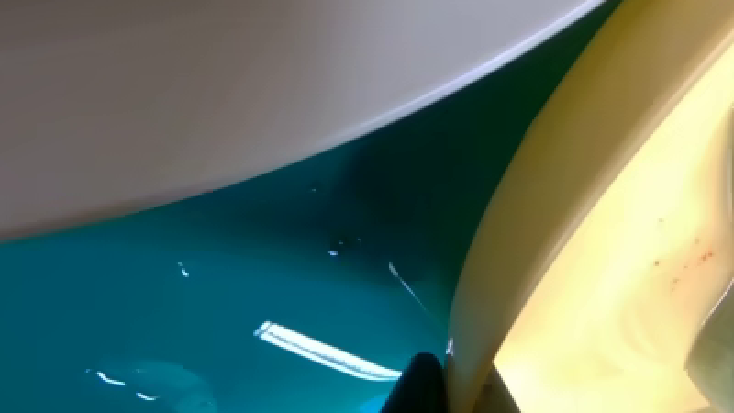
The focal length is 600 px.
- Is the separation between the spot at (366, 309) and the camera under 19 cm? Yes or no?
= yes
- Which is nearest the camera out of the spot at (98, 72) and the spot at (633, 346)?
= spot at (98, 72)
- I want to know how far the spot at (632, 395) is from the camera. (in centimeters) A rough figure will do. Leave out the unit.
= 14
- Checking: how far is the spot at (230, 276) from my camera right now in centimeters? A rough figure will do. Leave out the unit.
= 10
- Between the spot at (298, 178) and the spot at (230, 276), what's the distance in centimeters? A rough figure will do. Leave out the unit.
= 2
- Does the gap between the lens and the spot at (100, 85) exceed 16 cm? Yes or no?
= no
